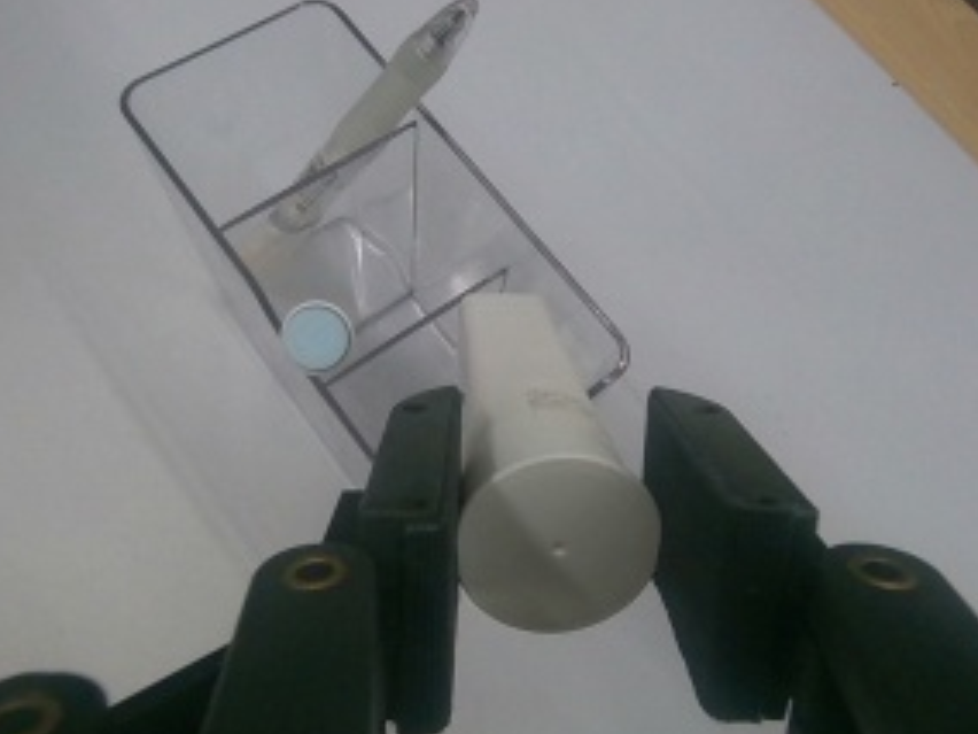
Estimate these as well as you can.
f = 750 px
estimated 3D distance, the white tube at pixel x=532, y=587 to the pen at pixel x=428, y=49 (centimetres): 13.0
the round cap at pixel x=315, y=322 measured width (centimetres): 1.1
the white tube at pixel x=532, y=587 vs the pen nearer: white tube
